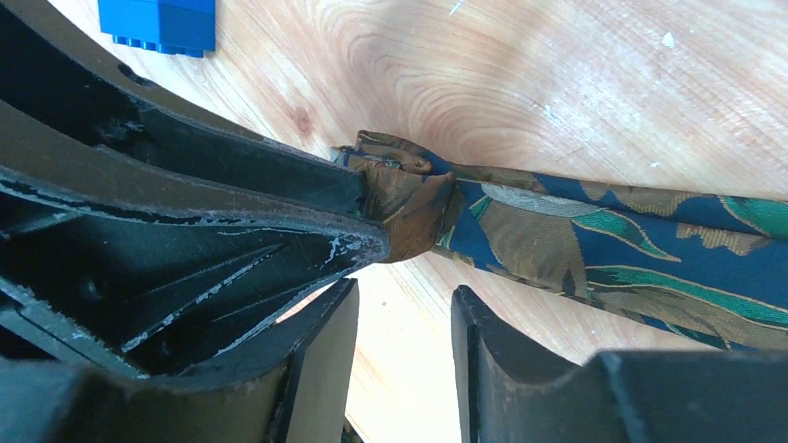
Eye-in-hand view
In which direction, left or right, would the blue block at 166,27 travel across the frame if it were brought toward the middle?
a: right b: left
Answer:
a
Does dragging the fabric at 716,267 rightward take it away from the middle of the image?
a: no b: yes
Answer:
b
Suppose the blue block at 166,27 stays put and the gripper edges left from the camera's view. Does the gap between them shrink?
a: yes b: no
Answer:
a
